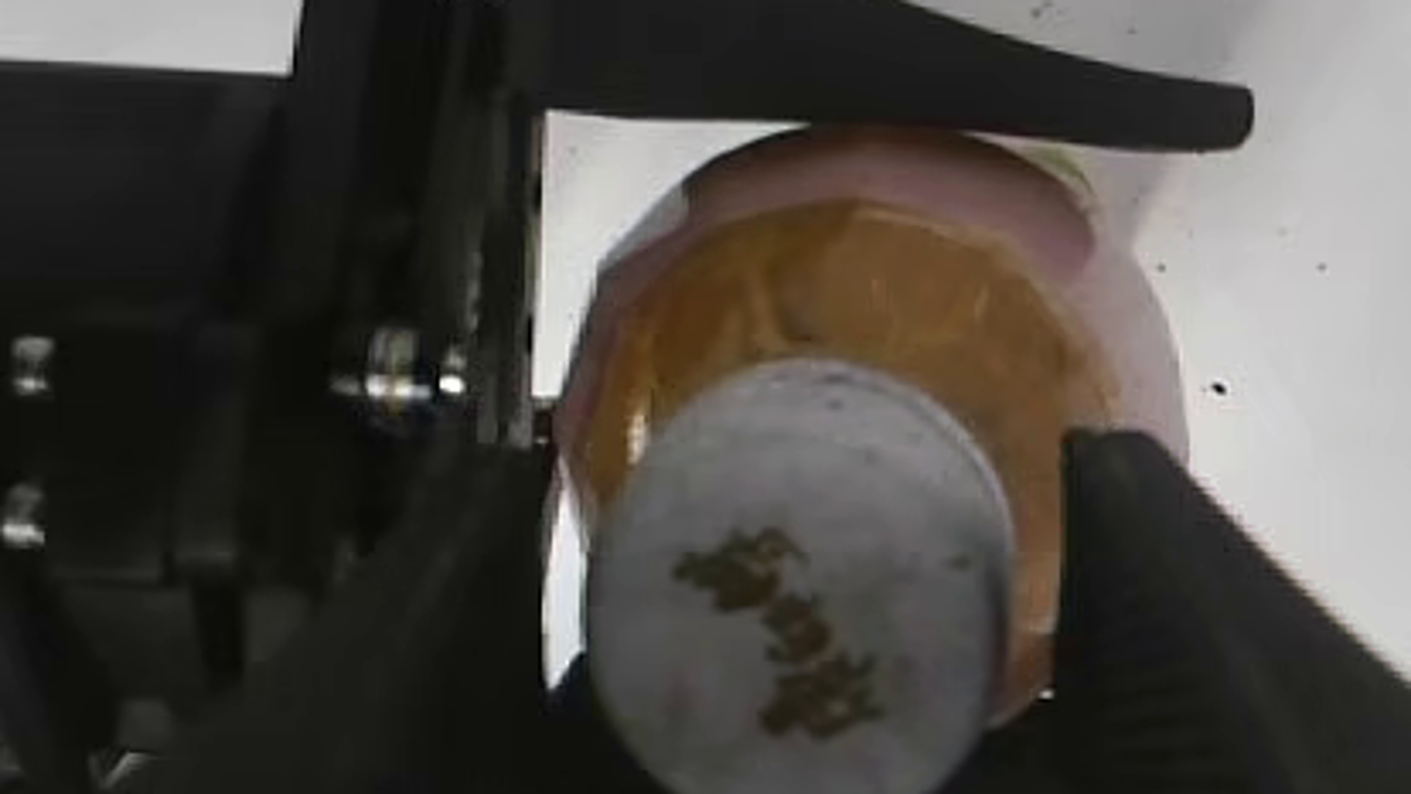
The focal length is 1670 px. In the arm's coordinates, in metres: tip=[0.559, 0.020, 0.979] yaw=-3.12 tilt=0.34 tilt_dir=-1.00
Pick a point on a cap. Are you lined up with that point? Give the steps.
Cap: pixel (795, 604)
Where the gripper would land: (803, 567)
Gap right in the image ≈ 0.002 m
Gap up in the image ≈ 0.003 m
Image right, in the arm's axes = (cos(yaw), sin(yaw)) = (cos(-3.12), sin(-3.12)) = (-1.000, -0.022)
Image up, in the arm's axes = (-sin(yaw), cos(yaw)) = (0.022, -1.000)
Move = gap right · image right + gap up · image up = 0.002 · (-1.000, -0.022) + 0.003 · (0.022, -1.000) = (-0.002, -0.003) m
New position = tip + move = (0.559, 0.020) + (-0.002, -0.003) = (0.557, 0.017) m
Length of the move = √((-0.002)² + (-0.003)²) = 0.004 m
Lined up (within 0.02 m)? 0.004 < 0.02, so yes
